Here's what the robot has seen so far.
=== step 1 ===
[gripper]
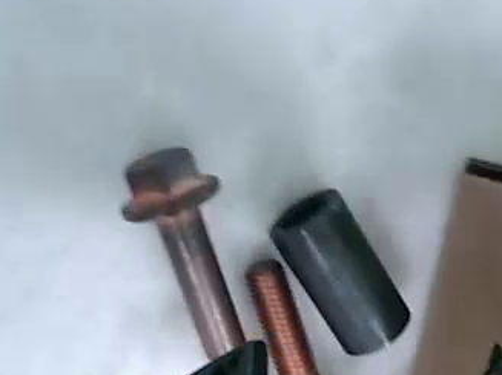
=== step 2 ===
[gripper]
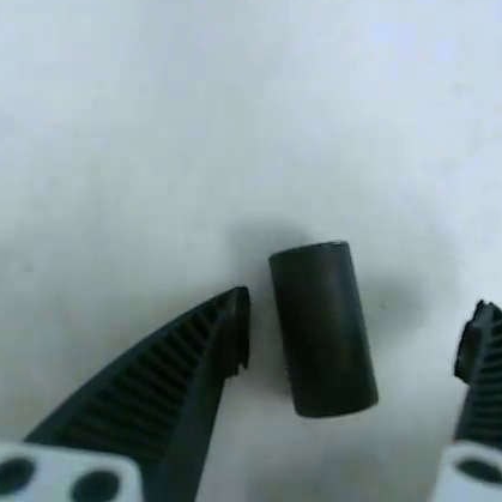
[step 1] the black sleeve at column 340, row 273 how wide 17 millimeters
